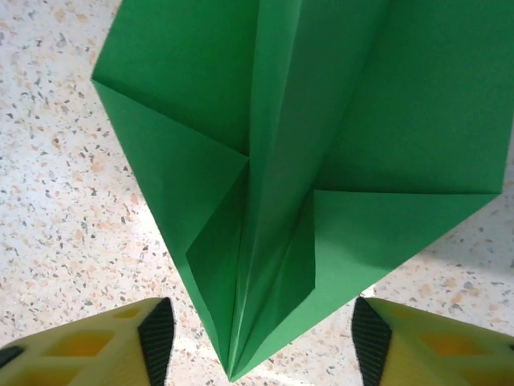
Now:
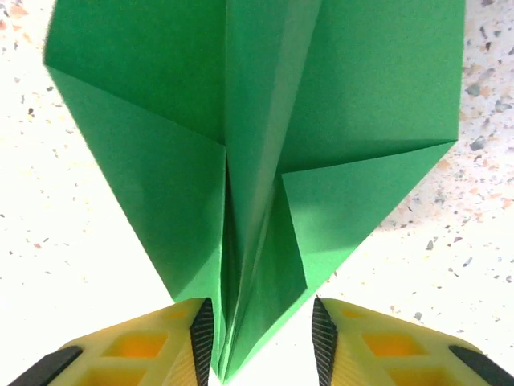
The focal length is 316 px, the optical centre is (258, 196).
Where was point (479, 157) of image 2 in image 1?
out of view
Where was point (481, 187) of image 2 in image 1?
out of view
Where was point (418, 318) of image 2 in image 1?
out of view
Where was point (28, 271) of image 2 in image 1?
out of view
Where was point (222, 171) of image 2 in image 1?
moved
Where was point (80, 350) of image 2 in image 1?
on the gripper
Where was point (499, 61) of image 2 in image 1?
out of view
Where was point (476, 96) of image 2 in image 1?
out of view
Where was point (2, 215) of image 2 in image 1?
out of view
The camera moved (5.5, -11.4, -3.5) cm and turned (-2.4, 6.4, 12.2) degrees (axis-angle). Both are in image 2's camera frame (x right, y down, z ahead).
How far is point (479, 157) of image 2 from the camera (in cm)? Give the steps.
Same point in image 1: out of view, so can't triangulate
Depth ~ 10.0 cm
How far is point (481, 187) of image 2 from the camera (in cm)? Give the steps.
Same point in image 1: out of view, so can't triangulate
Depth ~ 10.4 cm
